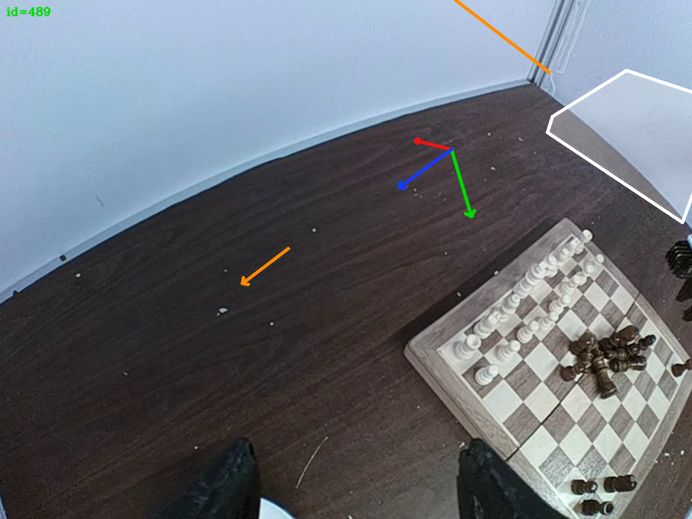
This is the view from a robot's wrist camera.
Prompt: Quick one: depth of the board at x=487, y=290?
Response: About 36.3 centimetres.

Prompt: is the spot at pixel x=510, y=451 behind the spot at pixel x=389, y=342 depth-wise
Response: No.

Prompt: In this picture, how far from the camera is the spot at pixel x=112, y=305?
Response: About 35.3 centimetres.

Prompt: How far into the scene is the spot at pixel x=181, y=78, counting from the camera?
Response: About 34.0 centimetres.

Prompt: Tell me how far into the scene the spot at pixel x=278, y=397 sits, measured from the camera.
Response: About 32.0 centimetres.

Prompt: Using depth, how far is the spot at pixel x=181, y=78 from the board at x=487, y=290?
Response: About 40.9 centimetres.

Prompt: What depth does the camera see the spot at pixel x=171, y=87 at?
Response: About 34.1 centimetres.

